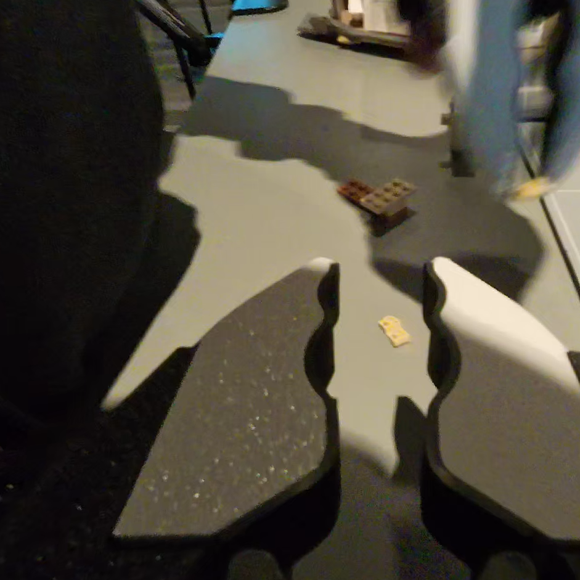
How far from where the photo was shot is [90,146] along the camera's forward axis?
203 mm

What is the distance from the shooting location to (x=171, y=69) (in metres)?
1.17

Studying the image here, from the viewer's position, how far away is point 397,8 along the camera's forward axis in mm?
166

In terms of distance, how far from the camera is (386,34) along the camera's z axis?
467 mm

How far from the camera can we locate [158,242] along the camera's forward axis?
12.33 inches

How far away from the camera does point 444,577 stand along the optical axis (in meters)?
0.15

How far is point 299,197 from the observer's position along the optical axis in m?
0.32

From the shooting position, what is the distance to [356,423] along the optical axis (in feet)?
0.65

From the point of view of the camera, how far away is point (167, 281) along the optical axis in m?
0.29
